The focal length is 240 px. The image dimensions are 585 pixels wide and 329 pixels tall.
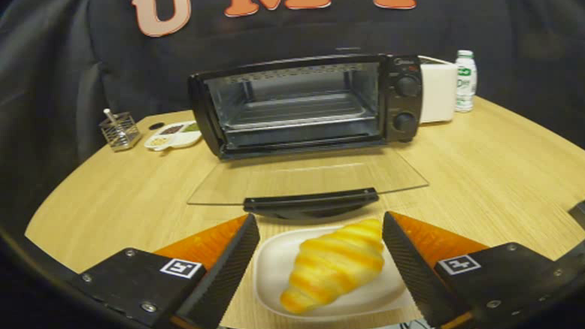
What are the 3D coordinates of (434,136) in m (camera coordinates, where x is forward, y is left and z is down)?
(0.429, -0.288, -0.057)

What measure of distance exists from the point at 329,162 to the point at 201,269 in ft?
1.139

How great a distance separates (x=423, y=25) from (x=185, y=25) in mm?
977

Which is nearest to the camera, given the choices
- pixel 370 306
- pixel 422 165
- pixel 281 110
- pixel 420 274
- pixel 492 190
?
pixel 420 274

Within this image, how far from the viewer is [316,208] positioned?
27.5 centimetres

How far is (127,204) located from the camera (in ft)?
1.225

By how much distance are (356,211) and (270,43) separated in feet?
2.589

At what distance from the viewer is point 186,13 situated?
720 mm

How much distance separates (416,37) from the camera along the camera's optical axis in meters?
0.734

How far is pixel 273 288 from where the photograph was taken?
0.211 meters

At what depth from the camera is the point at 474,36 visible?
65.7cm

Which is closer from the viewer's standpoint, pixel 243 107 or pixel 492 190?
pixel 492 190

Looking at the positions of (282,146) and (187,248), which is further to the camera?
(282,146)

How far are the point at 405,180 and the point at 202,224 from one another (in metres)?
0.300

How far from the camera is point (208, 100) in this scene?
1.259 feet

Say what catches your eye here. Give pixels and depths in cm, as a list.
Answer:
- white dish (275,285): 21.4 cm

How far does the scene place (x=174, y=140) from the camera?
0.595 meters

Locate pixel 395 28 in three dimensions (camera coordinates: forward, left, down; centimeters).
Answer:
(72.3, -38.9, -58.6)
